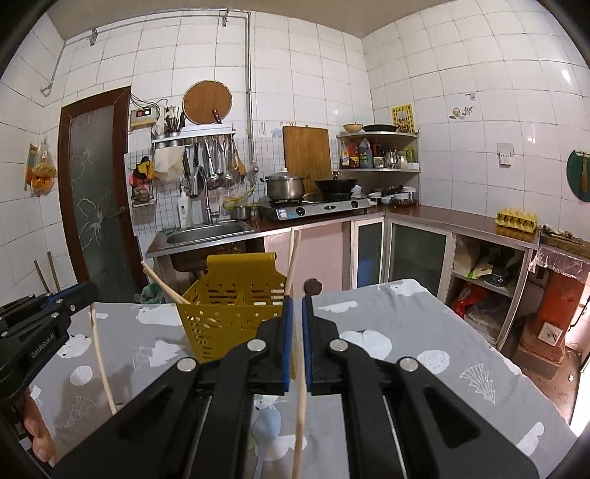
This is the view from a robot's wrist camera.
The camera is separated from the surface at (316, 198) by 1.61 m.
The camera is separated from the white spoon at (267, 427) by 0.20 m.
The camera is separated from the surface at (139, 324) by 0.39 m.
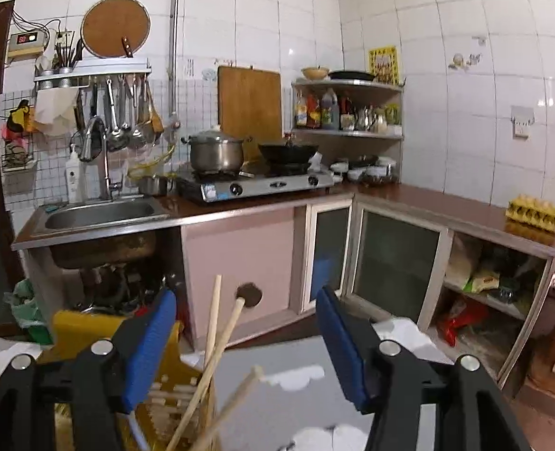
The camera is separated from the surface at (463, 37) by 1.21 m.
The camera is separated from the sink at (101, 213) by 1.01 m.
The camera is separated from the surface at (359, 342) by 0.09 m.
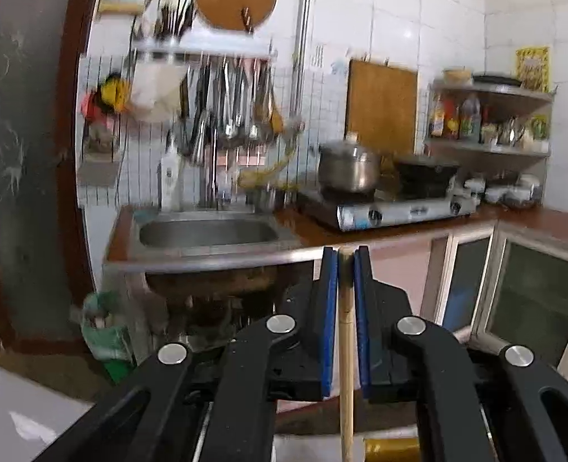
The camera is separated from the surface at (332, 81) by 1.49 m.
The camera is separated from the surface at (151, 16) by 1.12 m.
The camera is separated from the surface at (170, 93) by 1.14 m.
